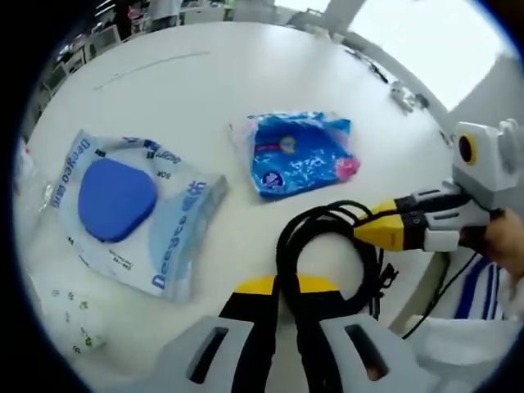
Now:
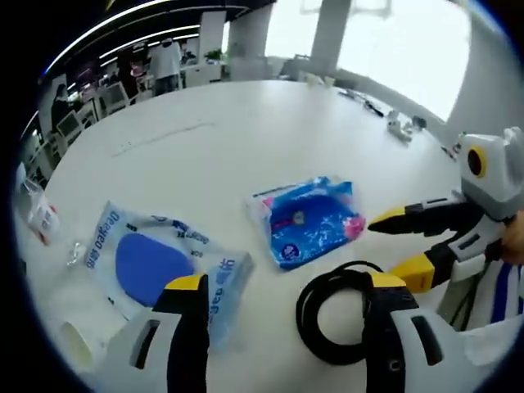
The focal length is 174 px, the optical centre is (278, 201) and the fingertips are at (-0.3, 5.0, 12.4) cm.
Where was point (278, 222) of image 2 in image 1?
[264, 145]
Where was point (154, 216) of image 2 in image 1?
[125, 138]
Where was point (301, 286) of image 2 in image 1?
[283, 222]
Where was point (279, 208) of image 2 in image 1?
[267, 127]
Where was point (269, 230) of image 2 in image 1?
[251, 151]
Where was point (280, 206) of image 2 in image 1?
[268, 125]
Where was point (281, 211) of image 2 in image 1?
[268, 132]
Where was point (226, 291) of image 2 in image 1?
[191, 219]
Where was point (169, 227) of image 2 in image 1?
[139, 148]
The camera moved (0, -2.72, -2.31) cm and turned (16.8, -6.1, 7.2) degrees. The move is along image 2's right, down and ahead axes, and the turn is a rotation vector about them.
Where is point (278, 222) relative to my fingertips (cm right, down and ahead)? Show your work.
Same point in image 1: (264, 145)
Lens distortion: too large to triangulate
Depth by eye ≈ 19.1 cm
Right of the camera = (x − centre x) × depth ÷ focal length = (278 − 278) × 19.1 ÷ 174 = 0.0 cm
Down from the camera = (y − centre y) × depth ÷ focal length = (222 − 201) × 19.1 ÷ 174 = 2.3 cm
Offset = (right, down, depth) − fingertips = (0.0, 2.3, 19.1) − (-0.3, 5.0, 12.4) = (0.3, -2.7, 6.7) cm
Between the fingers? no
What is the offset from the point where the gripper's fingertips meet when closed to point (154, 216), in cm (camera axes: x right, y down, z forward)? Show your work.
Same point in image 1: (125, 138)
Lens distortion: too large to triangulate
Depth by eye ≈ 17.6 cm
Right of the camera ≈ -15.5 cm
Down from the camera ≈ 1.9 cm
Offset = (right, down, depth) − fingertips = (-15.5, 1.9, 17.6) − (-0.3, 5.0, 12.4) = (-15.2, -3.1, 5.2) cm
Between the fingers? no
